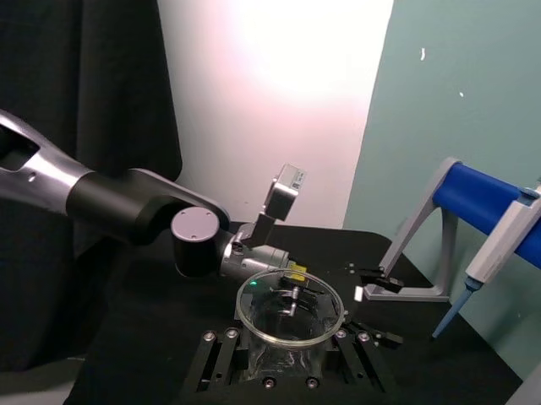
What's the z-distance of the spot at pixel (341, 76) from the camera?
The range from the camera to the spot at pixel (341, 76) is 0.985 metres.
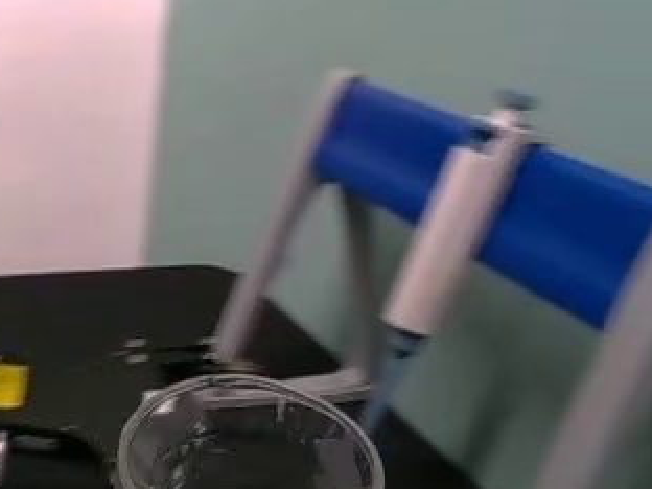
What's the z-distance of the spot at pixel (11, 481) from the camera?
The range from the camera to the spot at pixel (11, 481) is 0.515 metres.
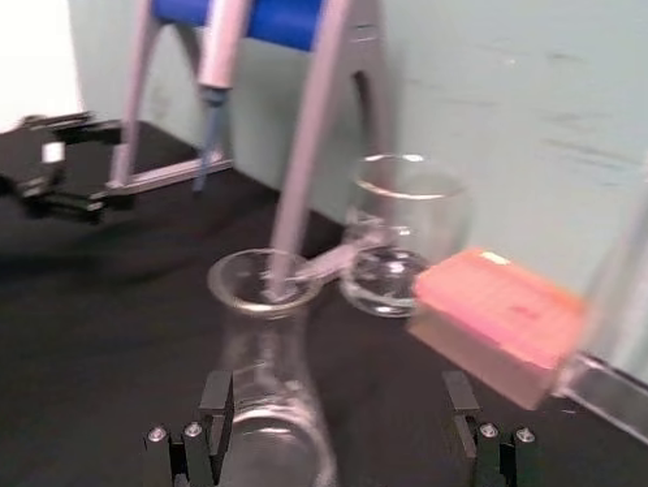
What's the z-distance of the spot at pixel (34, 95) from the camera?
The range from the camera to the spot at pixel (34, 95) is 0.998 metres.
